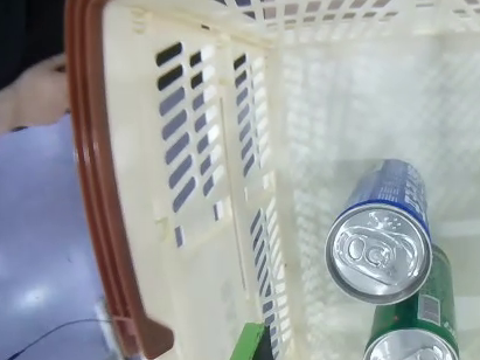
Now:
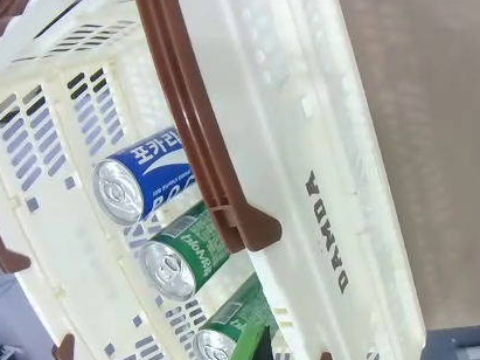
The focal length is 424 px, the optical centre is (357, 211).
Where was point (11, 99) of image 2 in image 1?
[176, 50]
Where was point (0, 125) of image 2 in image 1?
[159, 86]
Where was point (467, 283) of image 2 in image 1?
out of view
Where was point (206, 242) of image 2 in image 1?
[455, 331]
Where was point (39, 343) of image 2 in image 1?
out of view
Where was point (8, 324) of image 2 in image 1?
out of view
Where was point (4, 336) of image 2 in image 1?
out of view
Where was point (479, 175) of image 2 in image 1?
out of view
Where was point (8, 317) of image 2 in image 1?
out of view
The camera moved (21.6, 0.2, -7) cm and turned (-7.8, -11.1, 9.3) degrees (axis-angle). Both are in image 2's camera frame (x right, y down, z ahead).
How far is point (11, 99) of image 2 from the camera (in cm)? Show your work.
Match in image 1: (176, 50)
Lens distortion: too large to triangulate
Depth by eye ≈ 25.1 cm
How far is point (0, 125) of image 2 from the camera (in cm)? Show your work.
Match in image 1: (159, 86)
Lens distortion: too large to triangulate
Depth by eye ≈ 24.2 cm
